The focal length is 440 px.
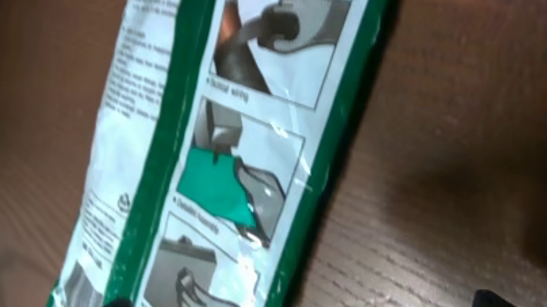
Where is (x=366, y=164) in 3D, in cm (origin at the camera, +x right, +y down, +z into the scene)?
(3.0, 0.4, 13.9)

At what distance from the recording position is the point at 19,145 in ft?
0.970

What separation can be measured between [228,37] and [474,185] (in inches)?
3.80

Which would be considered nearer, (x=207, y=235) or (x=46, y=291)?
(x=207, y=235)

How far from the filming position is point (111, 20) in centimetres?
23.3

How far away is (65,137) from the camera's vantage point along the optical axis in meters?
0.257

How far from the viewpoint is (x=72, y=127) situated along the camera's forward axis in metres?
0.253

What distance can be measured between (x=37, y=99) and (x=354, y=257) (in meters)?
0.234

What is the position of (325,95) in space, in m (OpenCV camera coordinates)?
(0.016, -0.018, 0.136)

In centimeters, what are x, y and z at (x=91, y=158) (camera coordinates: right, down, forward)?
(-8.9, 0.3, 22.0)

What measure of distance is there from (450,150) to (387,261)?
0.039 metres

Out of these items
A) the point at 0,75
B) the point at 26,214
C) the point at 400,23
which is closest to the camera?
the point at 400,23

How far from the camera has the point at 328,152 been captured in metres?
0.138

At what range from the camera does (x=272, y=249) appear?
14.4cm

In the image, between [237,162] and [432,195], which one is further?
[237,162]

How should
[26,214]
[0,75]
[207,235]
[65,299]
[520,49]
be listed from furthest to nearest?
[0,75]
[26,214]
[65,299]
[207,235]
[520,49]

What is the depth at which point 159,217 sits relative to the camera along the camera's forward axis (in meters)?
0.178

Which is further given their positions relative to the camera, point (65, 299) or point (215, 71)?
point (65, 299)

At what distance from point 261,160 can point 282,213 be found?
0.062 feet

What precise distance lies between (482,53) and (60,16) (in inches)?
9.50

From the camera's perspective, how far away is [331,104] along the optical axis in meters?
0.136

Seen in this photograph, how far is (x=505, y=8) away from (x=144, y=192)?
5.79 inches

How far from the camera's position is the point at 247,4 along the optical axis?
15.5 cm
